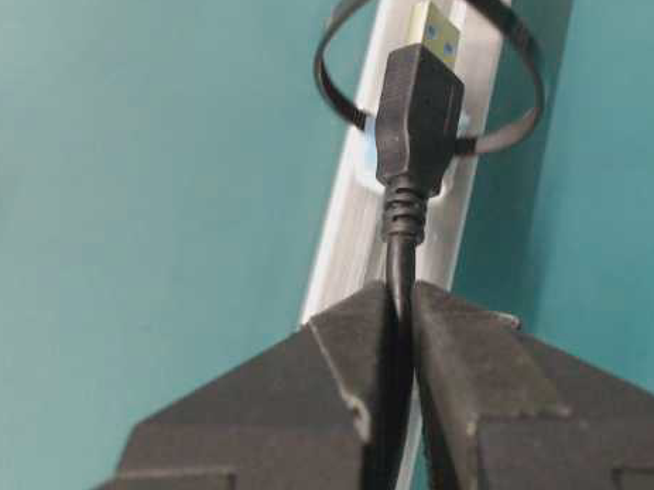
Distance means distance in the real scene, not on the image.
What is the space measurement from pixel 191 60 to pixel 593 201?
0.106 m

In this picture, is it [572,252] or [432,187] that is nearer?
[432,187]

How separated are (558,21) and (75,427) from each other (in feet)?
0.515

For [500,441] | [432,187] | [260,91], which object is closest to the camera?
[500,441]

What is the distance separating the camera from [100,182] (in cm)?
21.9

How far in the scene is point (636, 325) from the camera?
21.9 centimetres

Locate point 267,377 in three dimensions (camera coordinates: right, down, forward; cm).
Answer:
(-0.6, 1.4, 9.5)

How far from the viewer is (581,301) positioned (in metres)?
0.220

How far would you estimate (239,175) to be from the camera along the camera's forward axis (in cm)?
22.2

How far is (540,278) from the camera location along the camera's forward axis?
22.0cm

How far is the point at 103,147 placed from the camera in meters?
0.222

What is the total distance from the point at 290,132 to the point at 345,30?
0.103ft

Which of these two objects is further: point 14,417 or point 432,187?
point 14,417

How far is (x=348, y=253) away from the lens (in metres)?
0.194

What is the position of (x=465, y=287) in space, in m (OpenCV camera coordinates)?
(0.033, 0.010, 0.218)

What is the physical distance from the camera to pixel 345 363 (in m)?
0.100

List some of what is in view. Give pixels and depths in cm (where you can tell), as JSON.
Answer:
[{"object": "thin black ring", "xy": [349, 12]}, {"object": "silver bar", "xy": [349, 229], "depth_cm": 19.5}, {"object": "wire", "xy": [400, 259]}, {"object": "plug", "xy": [418, 102], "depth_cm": 16.4}]

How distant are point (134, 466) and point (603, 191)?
0.179 metres
